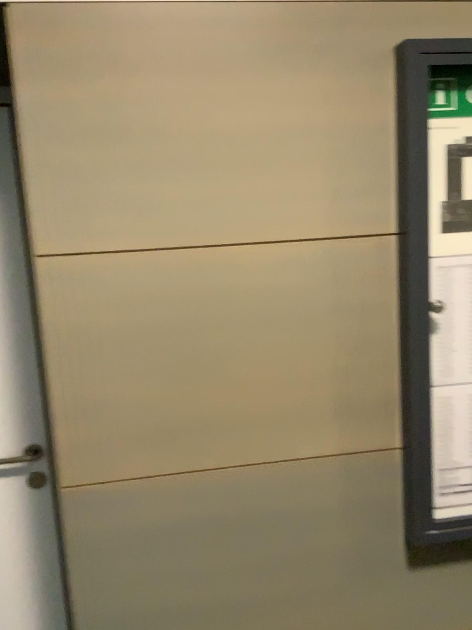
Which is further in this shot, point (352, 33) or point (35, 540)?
point (35, 540)

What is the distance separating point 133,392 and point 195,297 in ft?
0.82

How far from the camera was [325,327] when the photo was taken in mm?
1437

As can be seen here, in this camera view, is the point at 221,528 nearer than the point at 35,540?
Yes

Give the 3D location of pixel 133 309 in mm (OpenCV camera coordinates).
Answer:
(-221, -12, 1373)

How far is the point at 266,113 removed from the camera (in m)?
1.36

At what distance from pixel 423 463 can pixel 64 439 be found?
81cm

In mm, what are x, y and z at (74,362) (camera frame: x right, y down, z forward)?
(-348, 103, 1372)

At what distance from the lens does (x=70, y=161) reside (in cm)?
131

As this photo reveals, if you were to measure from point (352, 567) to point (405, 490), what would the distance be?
235mm

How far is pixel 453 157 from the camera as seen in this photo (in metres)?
1.43

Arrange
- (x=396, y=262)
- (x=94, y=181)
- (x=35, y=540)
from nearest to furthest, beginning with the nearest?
(x=94, y=181)
(x=396, y=262)
(x=35, y=540)

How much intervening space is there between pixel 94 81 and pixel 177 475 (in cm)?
86

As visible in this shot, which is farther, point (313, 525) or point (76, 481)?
point (313, 525)

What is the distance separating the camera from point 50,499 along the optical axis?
1902 millimetres

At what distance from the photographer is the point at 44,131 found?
1.29 meters

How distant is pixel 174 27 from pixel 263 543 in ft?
3.77

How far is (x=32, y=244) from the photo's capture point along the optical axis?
1.34 metres

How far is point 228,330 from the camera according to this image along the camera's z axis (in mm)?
1408

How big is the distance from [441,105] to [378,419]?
28.3 inches

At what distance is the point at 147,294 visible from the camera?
1373mm

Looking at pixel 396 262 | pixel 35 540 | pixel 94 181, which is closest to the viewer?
pixel 94 181

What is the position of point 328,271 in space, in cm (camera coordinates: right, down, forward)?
(21, -10, 142)
